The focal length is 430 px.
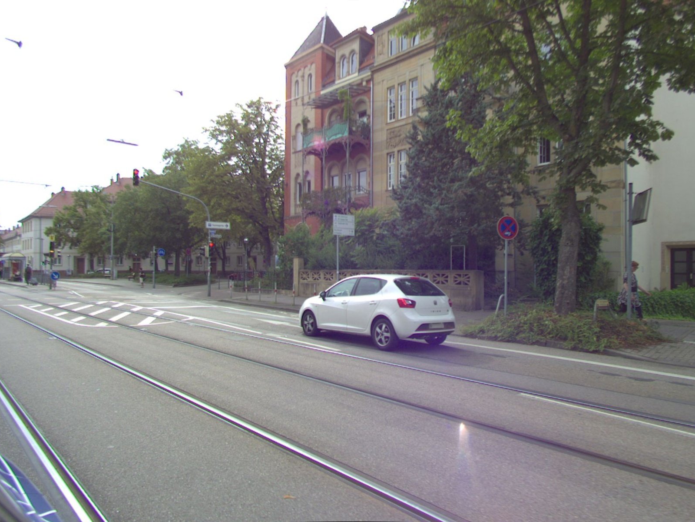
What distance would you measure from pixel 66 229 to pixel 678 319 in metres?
82.0

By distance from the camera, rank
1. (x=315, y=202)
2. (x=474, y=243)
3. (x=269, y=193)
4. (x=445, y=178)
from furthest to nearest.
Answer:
(x=269, y=193), (x=315, y=202), (x=474, y=243), (x=445, y=178)

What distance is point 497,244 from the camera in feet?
53.9

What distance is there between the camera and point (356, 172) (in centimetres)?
2852

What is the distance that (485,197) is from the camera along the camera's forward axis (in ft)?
54.0

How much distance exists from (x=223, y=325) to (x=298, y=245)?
40.2ft

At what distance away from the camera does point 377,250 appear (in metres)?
20.4

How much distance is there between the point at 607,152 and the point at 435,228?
20.8ft

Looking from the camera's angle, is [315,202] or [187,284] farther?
[187,284]

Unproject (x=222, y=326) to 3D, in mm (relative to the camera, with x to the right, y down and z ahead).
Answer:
(-3263, 1657, 11431)

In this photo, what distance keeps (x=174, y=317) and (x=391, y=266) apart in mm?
9007

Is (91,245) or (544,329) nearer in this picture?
(544,329)

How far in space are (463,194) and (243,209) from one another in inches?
940

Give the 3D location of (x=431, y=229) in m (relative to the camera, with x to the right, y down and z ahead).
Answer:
(2.93, -1.05, 15.03)

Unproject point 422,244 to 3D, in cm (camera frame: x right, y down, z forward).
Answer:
(329, -68, 1875)

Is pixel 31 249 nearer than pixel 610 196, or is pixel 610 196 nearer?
pixel 610 196

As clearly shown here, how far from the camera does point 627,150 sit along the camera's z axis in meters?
9.33

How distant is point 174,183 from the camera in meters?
41.4

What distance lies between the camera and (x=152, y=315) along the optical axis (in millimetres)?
13788

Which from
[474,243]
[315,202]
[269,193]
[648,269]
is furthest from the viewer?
[269,193]

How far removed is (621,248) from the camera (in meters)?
17.4

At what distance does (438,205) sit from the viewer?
45.4ft

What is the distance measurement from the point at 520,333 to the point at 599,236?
16.6 feet
